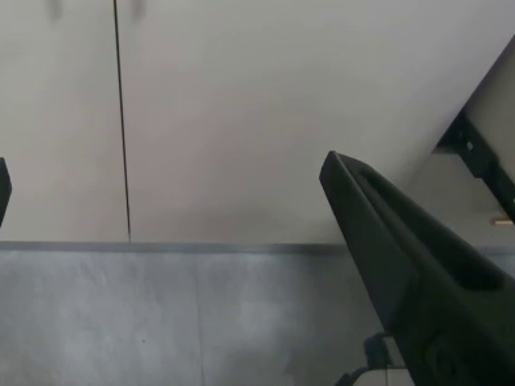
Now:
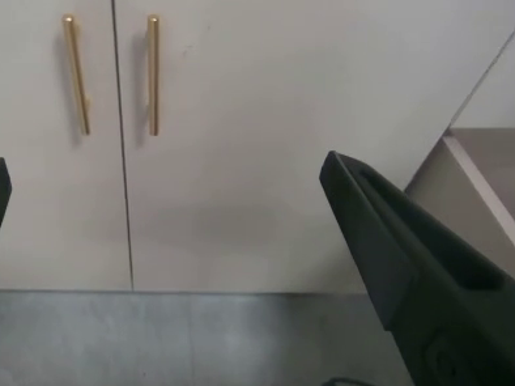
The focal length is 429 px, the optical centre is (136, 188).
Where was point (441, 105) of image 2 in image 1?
out of view
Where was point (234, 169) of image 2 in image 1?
[259, 44]
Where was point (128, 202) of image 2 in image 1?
[122, 99]
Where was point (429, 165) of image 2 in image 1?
[507, 48]
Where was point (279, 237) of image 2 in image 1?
[309, 155]
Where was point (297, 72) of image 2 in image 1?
out of view
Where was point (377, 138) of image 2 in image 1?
out of view
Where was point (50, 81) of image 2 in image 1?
out of view
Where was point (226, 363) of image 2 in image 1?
[240, 327]
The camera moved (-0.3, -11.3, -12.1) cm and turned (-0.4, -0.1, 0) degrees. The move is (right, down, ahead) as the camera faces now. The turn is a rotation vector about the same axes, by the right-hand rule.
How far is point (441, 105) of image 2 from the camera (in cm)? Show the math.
Same point in image 1: out of view, so can't triangulate
Estimated depth ≈ 44.3 cm
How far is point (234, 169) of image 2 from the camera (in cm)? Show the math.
Same point in image 1: (259, 44)
Lens distortion: small
Without the rotation = (259, 44) rotated by (0.4, 0.1, 0) degrees = (260, 41)
Shift in y = 41 - 169 = -128 px
Pixels from centre = 41 - 188 = -147 px
Depth = (focal length * move down - pixels from centre * move ahead) / shift = (429 * (-11.3) - (-147) * (-12.1)) / (-128) = (-4847.7 - 1778.7) / (-128) = -6626.4 / (-128) = 51.8 cm
